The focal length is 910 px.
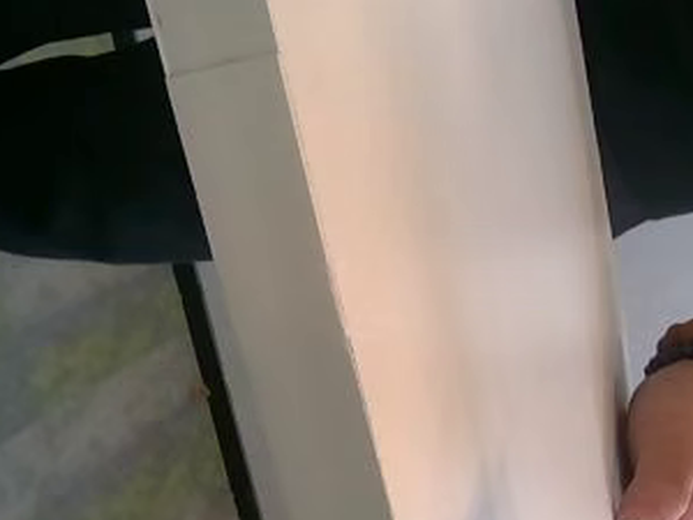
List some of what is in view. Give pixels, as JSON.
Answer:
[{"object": "tabletop", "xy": [398, 172]}]

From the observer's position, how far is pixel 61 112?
75.9cm

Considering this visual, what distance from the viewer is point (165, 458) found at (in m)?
1.483

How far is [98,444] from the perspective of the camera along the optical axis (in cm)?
132.8

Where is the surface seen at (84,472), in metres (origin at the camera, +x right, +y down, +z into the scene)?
(-0.366, 0.299, 1.291)

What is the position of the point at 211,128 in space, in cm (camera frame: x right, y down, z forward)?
(-1.6, -1.6, 11.4)

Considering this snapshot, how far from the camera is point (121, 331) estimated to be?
142.3cm

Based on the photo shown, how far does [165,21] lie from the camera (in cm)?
11.1

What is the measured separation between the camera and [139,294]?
4.869ft

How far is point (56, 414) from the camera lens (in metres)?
1.254

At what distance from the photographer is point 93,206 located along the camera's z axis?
0.755 m
